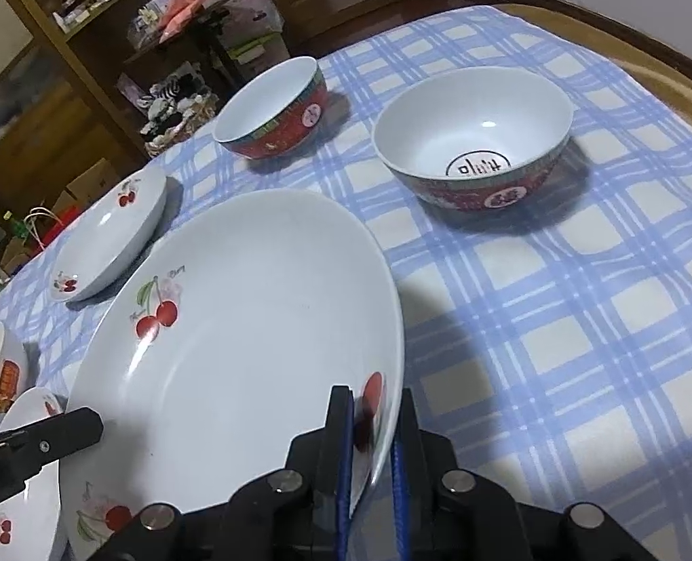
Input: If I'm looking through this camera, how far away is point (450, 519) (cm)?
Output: I'd estimate 7.0 cm.
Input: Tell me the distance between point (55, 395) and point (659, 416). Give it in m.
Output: Roughly 0.429 m.
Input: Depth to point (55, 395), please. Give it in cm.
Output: Approximately 29.9 cm.
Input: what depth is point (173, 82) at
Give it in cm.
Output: Somewhere near 128.2 cm.
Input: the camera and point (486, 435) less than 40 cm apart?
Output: yes
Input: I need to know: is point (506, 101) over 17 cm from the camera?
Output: yes
